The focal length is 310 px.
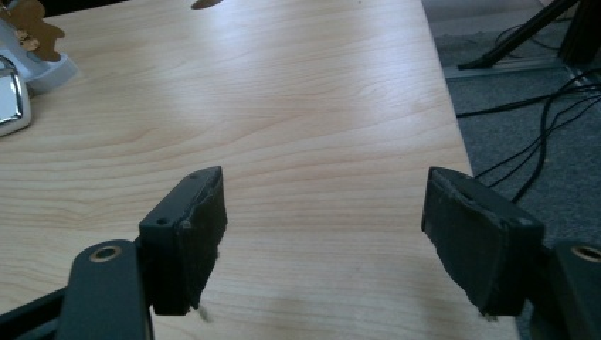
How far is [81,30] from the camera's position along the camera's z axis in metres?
0.44

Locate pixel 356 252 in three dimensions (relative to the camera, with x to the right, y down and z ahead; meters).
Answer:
(0.023, 0.034, 0.126)

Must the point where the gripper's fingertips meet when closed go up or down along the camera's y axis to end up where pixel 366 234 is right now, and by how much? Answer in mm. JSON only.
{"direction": "down", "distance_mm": 21}

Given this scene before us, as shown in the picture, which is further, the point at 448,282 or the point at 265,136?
the point at 265,136

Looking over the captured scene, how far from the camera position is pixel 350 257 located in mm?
125

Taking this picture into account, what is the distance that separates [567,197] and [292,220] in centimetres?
95.1

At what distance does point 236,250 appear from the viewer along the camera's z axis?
140mm

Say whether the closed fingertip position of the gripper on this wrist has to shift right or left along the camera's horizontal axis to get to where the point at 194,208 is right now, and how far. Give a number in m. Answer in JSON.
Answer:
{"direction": "left", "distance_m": 0.035}

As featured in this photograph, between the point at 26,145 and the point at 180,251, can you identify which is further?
the point at 26,145

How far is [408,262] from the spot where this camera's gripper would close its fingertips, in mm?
45

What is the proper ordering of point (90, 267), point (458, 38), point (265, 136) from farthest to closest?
point (458, 38) → point (265, 136) → point (90, 267)

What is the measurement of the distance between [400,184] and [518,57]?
1411 mm

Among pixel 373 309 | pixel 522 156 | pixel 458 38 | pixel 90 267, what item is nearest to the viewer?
pixel 90 267

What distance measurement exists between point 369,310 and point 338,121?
108mm

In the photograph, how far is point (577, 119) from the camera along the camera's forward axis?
949mm

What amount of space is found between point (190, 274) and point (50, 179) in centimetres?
20.2

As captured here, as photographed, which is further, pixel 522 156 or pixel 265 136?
pixel 522 156

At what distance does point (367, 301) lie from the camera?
0.370 feet

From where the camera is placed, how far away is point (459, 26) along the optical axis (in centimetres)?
147.4

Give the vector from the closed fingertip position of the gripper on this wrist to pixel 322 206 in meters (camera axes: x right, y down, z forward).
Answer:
(0.002, 0.011, 0.033)

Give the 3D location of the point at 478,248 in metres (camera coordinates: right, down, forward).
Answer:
(0.042, 0.019, 0.072)

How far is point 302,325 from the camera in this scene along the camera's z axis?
112 millimetres

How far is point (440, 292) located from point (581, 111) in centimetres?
122.3

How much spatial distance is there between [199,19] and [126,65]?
0.10 metres

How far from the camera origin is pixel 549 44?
1201 mm

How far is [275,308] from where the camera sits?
118 millimetres

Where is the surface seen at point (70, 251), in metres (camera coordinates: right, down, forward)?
(-0.121, 0.043, 0.161)
